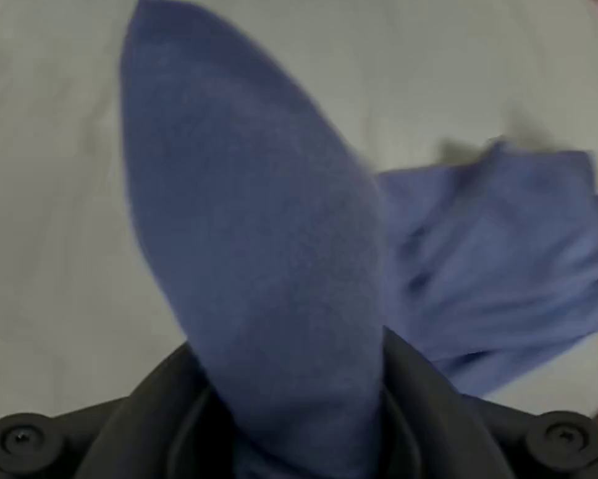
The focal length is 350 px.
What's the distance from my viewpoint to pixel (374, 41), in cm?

approximately 31.8 cm

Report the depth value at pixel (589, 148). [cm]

approximately 35.6 cm

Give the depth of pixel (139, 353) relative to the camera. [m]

approximately 0.203 m

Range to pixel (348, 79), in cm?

approximately 29.5 cm

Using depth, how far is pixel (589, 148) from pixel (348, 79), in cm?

approximately 35.4 cm

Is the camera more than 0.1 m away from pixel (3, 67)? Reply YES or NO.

YES

